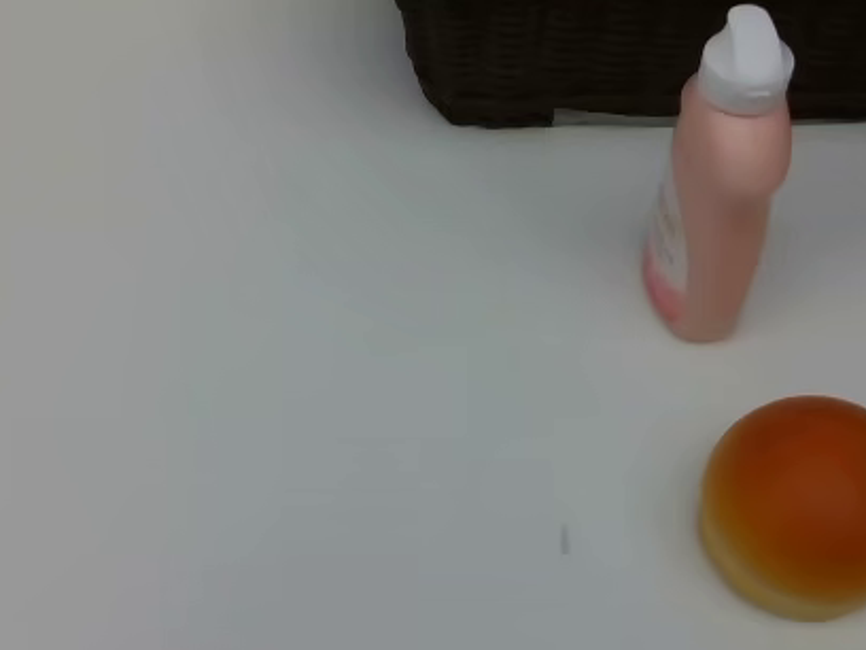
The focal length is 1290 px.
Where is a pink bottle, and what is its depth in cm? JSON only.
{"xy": [716, 194], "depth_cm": 42.0}
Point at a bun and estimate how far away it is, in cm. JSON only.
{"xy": [811, 508], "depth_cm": 38.5}
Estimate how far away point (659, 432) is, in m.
0.458
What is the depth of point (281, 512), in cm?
43.7
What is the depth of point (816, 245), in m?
0.508
